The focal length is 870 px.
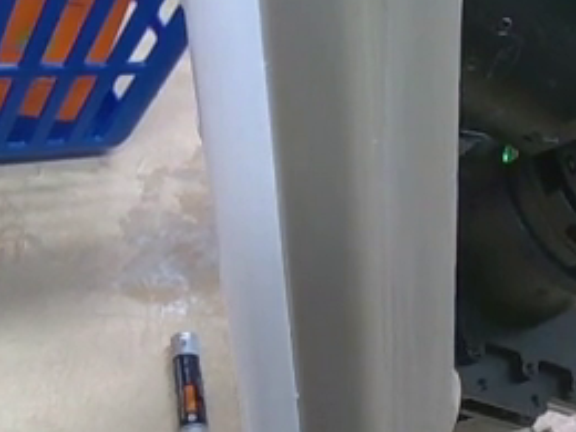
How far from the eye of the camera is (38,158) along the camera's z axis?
353 mm

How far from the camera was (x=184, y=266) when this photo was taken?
1.155ft

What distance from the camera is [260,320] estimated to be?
78 mm

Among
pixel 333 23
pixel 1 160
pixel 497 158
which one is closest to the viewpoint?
pixel 333 23

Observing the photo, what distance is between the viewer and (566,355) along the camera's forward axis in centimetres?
25.6

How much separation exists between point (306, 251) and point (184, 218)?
11.76 inches

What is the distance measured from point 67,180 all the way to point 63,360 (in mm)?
82

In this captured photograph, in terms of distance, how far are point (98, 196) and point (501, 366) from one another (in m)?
0.181

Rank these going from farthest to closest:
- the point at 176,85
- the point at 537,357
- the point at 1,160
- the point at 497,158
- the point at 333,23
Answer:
the point at 176,85 > the point at 1,160 > the point at 537,357 > the point at 497,158 > the point at 333,23

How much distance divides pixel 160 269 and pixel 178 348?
0.042 metres

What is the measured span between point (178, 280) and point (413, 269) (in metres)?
0.271

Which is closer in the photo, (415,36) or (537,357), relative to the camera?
(415,36)

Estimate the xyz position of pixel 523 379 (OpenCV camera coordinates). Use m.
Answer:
(0.070, 0.049, 0.250)

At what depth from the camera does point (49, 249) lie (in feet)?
1.089

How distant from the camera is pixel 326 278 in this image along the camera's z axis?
0.245ft

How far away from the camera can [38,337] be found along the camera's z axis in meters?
0.306

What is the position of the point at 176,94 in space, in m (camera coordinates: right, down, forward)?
(-0.049, -0.054, 0.418)

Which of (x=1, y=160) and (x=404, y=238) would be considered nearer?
(x=404, y=238)

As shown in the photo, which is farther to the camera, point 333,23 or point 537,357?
point 537,357

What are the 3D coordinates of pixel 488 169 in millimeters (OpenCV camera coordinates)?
(53, -12, 228)

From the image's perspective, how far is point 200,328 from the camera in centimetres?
33.5

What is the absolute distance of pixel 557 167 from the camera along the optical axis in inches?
8.17

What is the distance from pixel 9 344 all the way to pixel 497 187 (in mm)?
172
